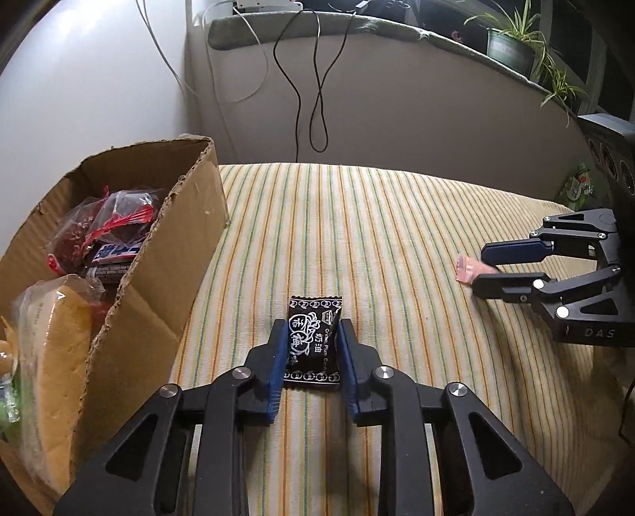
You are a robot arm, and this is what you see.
The spot at pixel (399,99) has a depth from the camera of 404 millimetres.
The range from the camera to the spot at pixel (124,143) is 235 millimetres.
From the camera's viewpoint, the closer of the spot at pixel (434,154) and the spot at pixel (241,171) is the spot at pixel (241,171).
The Euclidean distance from the spot at pixel (323,76) to the spot at pixel (241,171) measures 341 millimetres.
Of the spot at pixel (421,214) and the spot at pixel (188,380), the one sitting further away is the spot at pixel (421,214).
The z-distance from the camera to the spot at pixel (323,76) is 378 millimetres.
